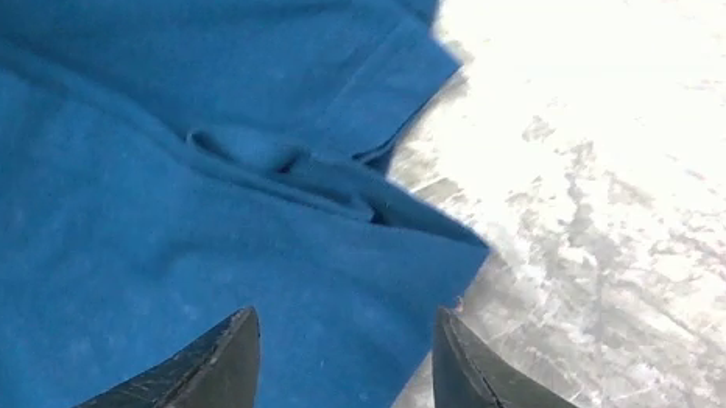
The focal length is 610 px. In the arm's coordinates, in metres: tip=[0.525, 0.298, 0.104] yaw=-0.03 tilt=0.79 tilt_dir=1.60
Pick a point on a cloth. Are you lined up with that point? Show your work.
Cloth: pixel (125, 87)
Spot straight below the gripper: (363, 284)
Error right in the image ≈ -0.086 m
Error up in the image ≈ 0.069 m
Image right, in the arm's axes = (cos(yaw), sin(yaw)) = (cos(-0.03), sin(-0.03)) = (1.000, -0.030)
Image up, in the arm's axes = (-sin(yaw), cos(yaw)) = (0.030, 1.000)
Move = error right · image right + error up · image up = -0.086 · (1.000, -0.030) + 0.069 · (0.030, 1.000) = (-0.084, 0.072) m
Goal = tip + move = (0.525, 0.298) + (-0.084, 0.072) = (0.441, 0.370) m
Distance to move = √((-0.084)² + 0.072²) = 0.111 m
Lined up (within 0.02 m)? 0.111 ≥ 0.02, so no
